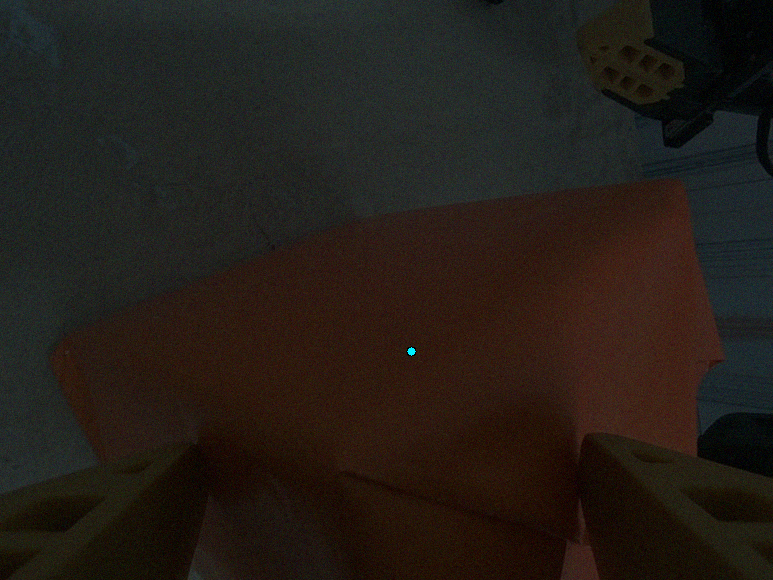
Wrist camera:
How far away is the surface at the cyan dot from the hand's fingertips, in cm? 2.4
